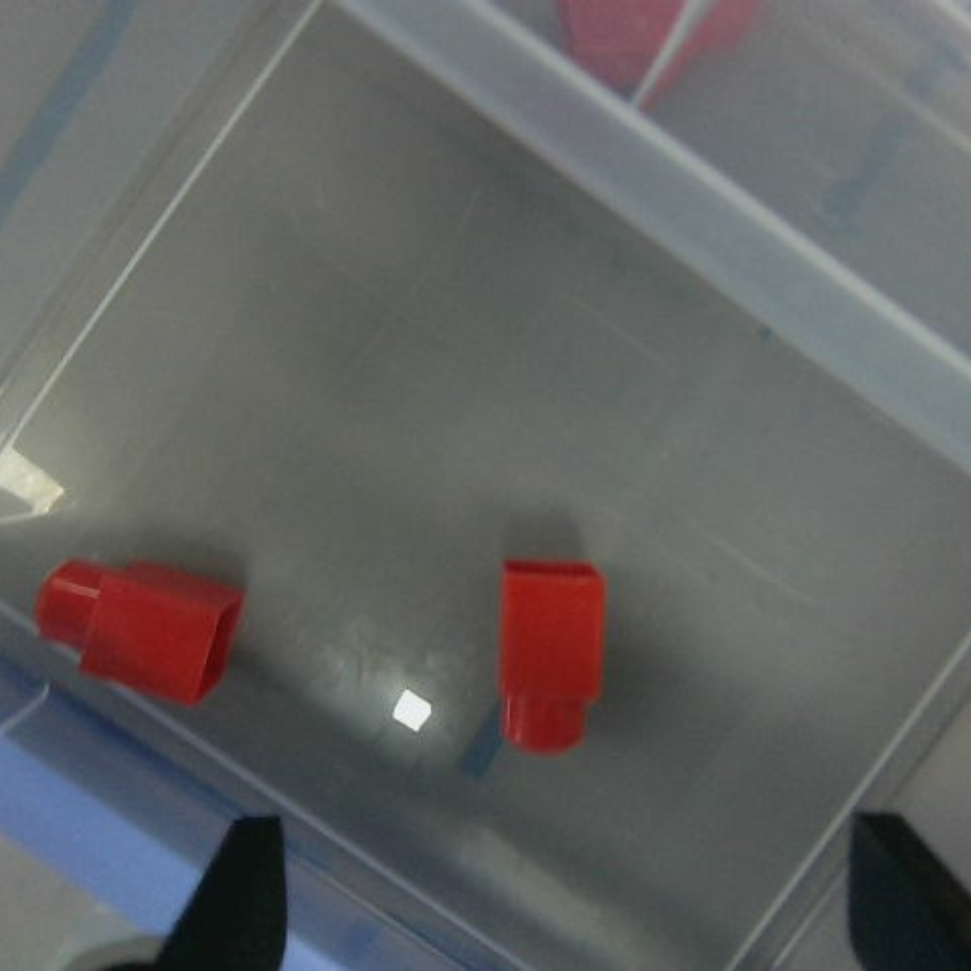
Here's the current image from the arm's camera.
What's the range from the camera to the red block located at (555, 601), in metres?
0.287 m.
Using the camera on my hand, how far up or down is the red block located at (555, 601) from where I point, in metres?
Up by 0.009 m.
